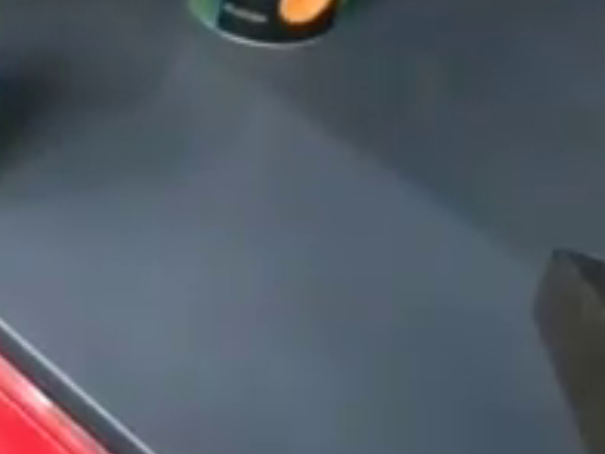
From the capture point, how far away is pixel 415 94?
385 millimetres

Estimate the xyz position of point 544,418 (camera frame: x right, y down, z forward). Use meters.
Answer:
(0.067, 0.055, 0.309)

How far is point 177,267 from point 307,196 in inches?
2.11

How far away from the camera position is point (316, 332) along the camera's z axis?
311mm

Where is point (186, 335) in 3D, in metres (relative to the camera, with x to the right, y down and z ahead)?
(-0.034, 0.032, 0.300)

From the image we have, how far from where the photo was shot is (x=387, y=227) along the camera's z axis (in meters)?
0.343

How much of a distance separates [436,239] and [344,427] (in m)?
0.079

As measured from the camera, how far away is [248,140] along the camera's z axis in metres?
0.355

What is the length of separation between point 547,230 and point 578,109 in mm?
60

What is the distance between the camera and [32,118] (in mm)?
343

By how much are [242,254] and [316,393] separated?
0.172 ft

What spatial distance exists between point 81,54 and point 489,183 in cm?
14.8

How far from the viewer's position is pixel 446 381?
31.0cm

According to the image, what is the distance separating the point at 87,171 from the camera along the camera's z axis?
0.332 metres

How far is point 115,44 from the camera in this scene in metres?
0.373

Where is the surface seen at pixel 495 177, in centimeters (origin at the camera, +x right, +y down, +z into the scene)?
(6.2, -1.5, 36.6)

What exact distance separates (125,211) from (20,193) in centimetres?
3.5

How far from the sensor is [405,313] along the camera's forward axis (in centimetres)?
32.2

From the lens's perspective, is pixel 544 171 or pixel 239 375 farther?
pixel 544 171

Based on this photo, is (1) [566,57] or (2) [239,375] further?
(1) [566,57]
